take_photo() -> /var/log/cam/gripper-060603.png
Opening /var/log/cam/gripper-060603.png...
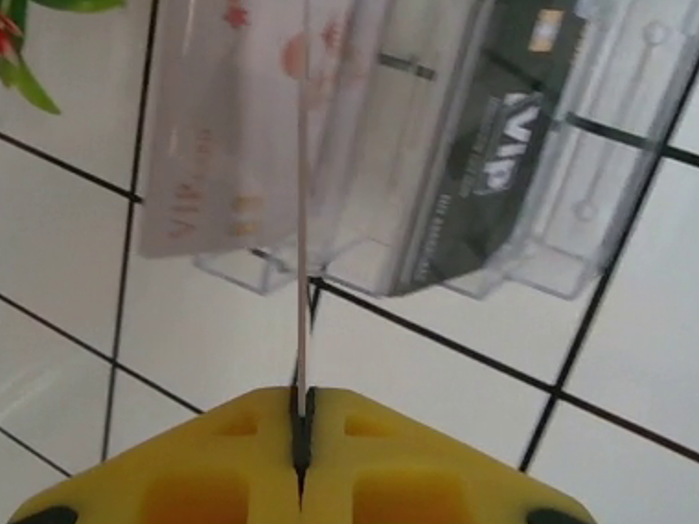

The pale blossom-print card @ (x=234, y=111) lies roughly 9.8 cm from the fingertips.
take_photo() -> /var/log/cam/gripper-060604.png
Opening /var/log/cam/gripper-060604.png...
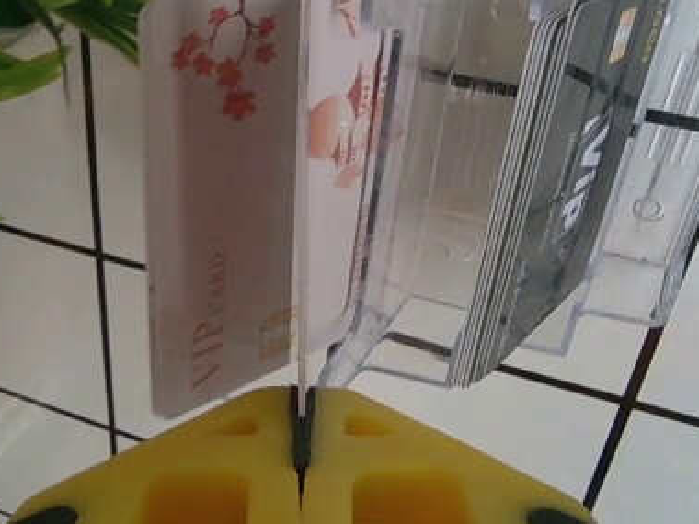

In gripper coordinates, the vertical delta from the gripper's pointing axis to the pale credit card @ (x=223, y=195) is 1.1 cm up.
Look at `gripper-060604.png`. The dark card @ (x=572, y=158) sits 14.9 cm from the camera.
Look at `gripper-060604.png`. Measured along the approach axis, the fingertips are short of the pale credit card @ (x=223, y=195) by 4.1 cm.
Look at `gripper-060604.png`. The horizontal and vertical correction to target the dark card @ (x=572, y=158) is 5.6 cm right and 0.6 cm up.
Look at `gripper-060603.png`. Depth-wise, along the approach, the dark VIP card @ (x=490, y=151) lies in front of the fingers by 10.8 cm.
